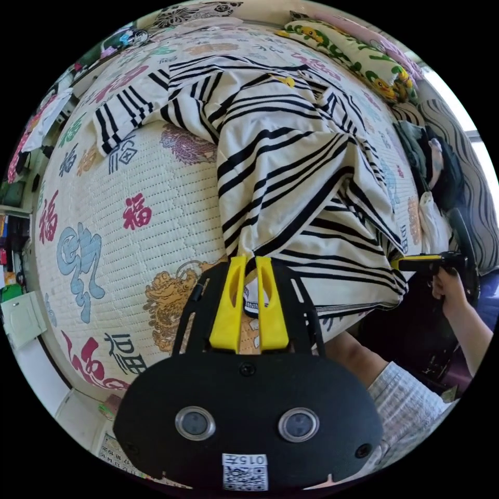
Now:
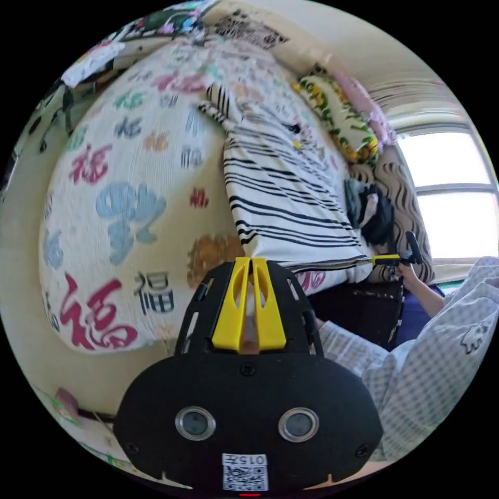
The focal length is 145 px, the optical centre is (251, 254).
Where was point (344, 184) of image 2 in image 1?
[396, 129]
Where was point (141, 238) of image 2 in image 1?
[93, 293]
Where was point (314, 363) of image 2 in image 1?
on the gripper
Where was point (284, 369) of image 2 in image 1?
on the gripper
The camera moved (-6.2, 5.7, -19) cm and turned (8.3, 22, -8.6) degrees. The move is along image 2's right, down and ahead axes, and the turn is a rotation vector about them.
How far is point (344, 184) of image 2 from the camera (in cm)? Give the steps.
In image 1: (396, 129)
Lens distortion: too large to triangulate
Depth ≈ 73.8 cm
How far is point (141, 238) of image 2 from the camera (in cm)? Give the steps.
In image 1: (93, 293)
Lens distortion: too large to triangulate
Depth ≈ 21.2 cm
